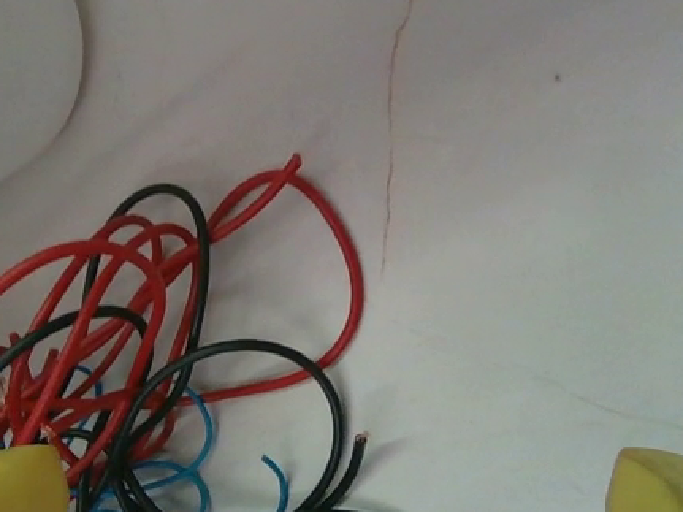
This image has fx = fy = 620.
pixel (x=336, y=259) depth from viewpoint: 177mm
pixel (x=189, y=446) depth from viewpoint: 207mm
pixel (x=558, y=3) depth from viewpoint: 147mm
pixel (x=447, y=428) depth from viewpoint: 168mm
pixel (x=368, y=37) depth from viewpoint: 167mm
pixel (x=217, y=148) depth from viewpoint: 190mm
